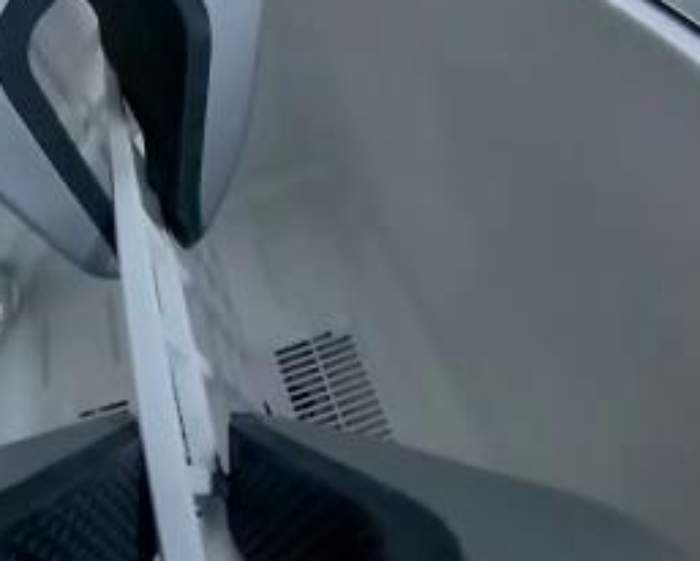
The spot at (55, 175) and the spot at (385, 55): how much farther off is the second one?
A: 26.3 cm
B: 12.4 cm
C: 8.5 cm
D: 18.0 cm

C

Depth reading at the spot at (565, 96)?
A: 17.8 cm
B: 9.4 cm
C: 33.8 cm

B

Give the depth of the spot at (314, 390) relative to the camera.
A: 12.4 cm
B: 24.0 cm
C: 6.4 cm

B

Out of the spot at (407, 31) and the spot at (279, 72), which one is the farther away?
A: the spot at (279, 72)
B: the spot at (407, 31)

A

Can you tell how far the spot at (186, 58) is from the camera?
A: 8.0 cm
B: 4.4 cm
C: 14.6 cm
D: 2.4 cm

A

how far away is the spot at (314, 390) from the spot at (407, 31)
A: 30.9 cm
B: 18.8 cm
C: 50.9 cm

B

